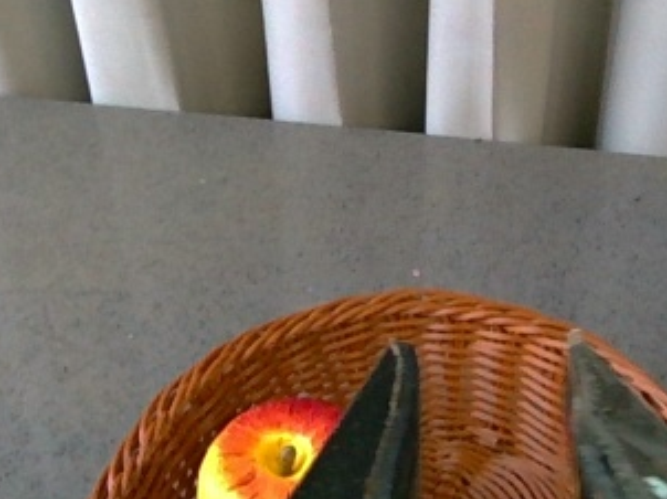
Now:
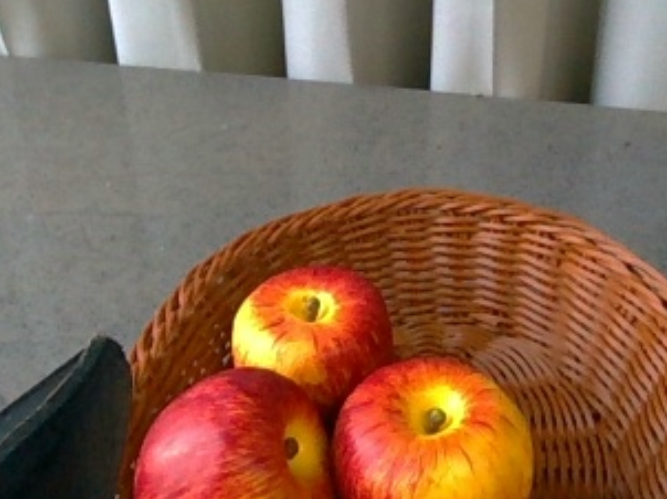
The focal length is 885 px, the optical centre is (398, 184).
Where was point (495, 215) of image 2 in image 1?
[495, 323]
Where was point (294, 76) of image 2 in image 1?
[280, 117]
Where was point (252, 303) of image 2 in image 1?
[221, 450]
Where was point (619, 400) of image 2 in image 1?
out of view
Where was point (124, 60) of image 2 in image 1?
[98, 99]
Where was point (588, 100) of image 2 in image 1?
[594, 144]
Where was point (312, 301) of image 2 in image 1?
[287, 448]
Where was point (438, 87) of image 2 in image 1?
[433, 130]
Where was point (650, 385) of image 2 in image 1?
out of view
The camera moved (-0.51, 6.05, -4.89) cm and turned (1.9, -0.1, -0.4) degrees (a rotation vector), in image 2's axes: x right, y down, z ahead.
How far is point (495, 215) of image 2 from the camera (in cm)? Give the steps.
Same point in image 1: (495, 323)
Lens distortion: small
Corrected for the turn = (495, 323) rotated by (-1.9, 0.1, 0.4) degrees = (496, 354)
Shift in y = 354 − 215 = 139 px
Pixels from centre = 354 − 184 = 170 px
Depth = (focal length × move down − pixels from centre × move ahead) ÷ shift = (885 × 6.05 − 170 × (-4.89)) ÷ 139 = (5354.25 − (-831.3)) ÷ 139 = 6185.55 ÷ 139 = 44.5 cm
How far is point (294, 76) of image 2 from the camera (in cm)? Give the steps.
Same point in image 1: (280, 117)
Lens distortion: small
Corrected for the turn = (280, 117) rotated by (-1.9, 0.1, 0.4) degrees = (282, 146)
Shift in y = 146 − 76 = 70 px
Pixels from centre = 146 − 184 = -38 px
Depth = (focal length × move down − pixels from centre × move ahead) ÷ shift = (885 × 6.05 − (-38) × (-4.89)) ÷ 70 = (5354.25 − 185.82) ÷ 70 = 5168.43 ÷ 70 = 73.8 cm
